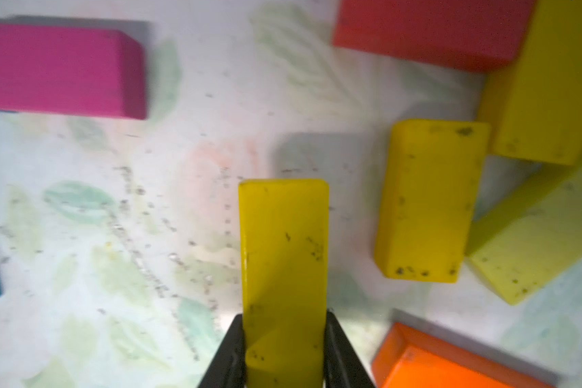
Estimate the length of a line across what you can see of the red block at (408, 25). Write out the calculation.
Real size ≈ 6.1 cm
Edges: (335, 25), (526, 25)
Size in the image = 526 - 335 = 191 px
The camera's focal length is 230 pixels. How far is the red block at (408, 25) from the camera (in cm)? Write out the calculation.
Depth = focal length × real size / size in the image = 230 × 6.1 / 191 = 7.3 cm
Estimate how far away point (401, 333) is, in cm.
10.5
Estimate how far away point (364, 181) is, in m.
0.098
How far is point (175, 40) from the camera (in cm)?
9.4
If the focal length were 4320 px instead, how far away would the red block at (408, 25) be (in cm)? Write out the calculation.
Depth = focal length × real size / size in the image = 4320 × 6.1 / 191 = 138.0 cm
